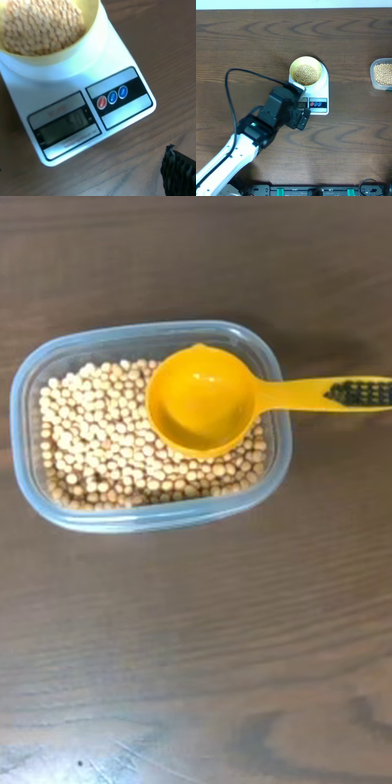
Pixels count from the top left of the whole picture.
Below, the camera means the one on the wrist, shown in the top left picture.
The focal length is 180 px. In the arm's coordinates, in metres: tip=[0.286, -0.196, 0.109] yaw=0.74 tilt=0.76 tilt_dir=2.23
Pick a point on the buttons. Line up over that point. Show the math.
Buttons: at (112, 98)
Where the gripper would land: (73, 156)
Offset right in the image ≈ 0.044 m
Offset up in the image ≈ 0.065 m
Image right, in the arm's axes = (cos(yaw), sin(yaw)) = (cos(0.74), sin(0.74)) = (0.738, 0.674)
Image up, in the arm's axes = (-sin(yaw), cos(yaw)) = (-0.674, 0.738)
Move = offset right · image right + offset up · image up = 0.044 · (0.738, 0.674) + 0.065 · (-0.674, 0.738) = (-0.011, 0.078) m
Target = tip + move = (0.286, -0.196) + (-0.011, 0.078) = (0.275, -0.118) m
Distance to move = √((-0.011)² + 0.078²) = 0.079 m
Lined up to begin with (within 0.02 m)? 0.079 ≥ 0.02, so no
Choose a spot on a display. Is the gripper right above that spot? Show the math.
Display: at (66, 124)
Where the gripper would land: (73, 156)
Offset right in the image ≈ -0.009 m
Offset up in the image ≈ 0.034 m
Image right, in the arm's axes = (cos(yaw), sin(yaw)) = (cos(0.74), sin(0.74)) = (0.738, 0.674)
Image up, in the arm's axes = (-sin(yaw), cos(yaw)) = (-0.674, 0.738)
Move = offset right · image right + offset up · image up = -0.009 · (0.738, 0.674) + 0.034 · (-0.674, 0.738) = (-0.030, 0.019) m
Target = tip + move = (0.286, -0.196) + (-0.030, 0.019) = (0.256, -0.177) m
Distance to move = √((-0.030)² + 0.019²) = 0.036 m
Lined up (within 0.02 m)? 0.036 ≥ 0.02, so no
